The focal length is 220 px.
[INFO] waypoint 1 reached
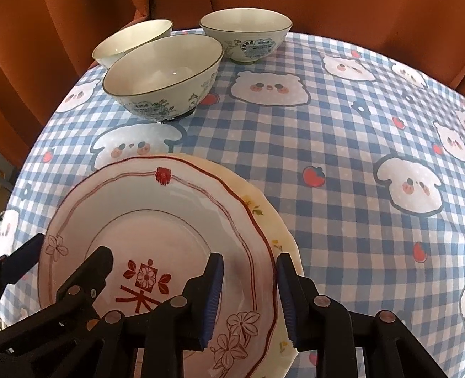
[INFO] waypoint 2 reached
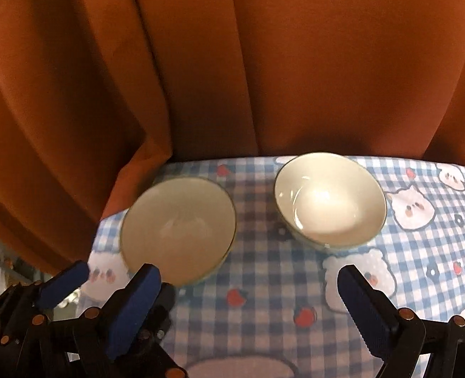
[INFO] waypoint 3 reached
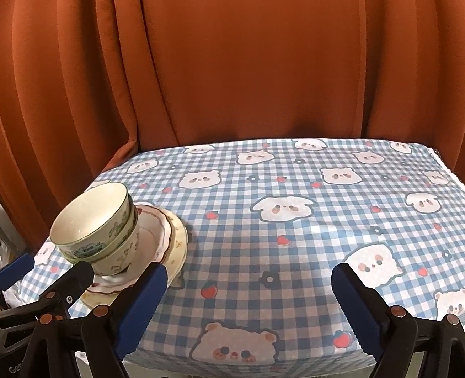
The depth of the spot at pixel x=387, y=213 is 35 cm.
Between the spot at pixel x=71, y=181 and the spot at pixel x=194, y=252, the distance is 70 cm.
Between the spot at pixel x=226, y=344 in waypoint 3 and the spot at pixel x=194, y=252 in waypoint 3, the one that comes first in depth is the spot at pixel x=226, y=344 in waypoint 3.
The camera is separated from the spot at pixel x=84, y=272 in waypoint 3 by 12 cm.
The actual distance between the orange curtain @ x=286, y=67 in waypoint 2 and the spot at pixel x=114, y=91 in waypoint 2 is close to 27 cm.
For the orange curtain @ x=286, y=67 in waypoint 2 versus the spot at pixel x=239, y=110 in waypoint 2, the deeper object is the spot at pixel x=239, y=110 in waypoint 2.
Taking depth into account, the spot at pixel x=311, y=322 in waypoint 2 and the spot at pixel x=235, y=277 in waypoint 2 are 10 cm apart.
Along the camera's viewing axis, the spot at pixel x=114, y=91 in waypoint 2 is 30 cm out.
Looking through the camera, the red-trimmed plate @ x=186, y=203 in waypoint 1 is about 14 cm away.
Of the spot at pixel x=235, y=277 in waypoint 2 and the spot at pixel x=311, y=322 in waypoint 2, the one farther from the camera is the spot at pixel x=235, y=277 in waypoint 2.
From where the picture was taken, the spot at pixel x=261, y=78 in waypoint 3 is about 55 cm away.
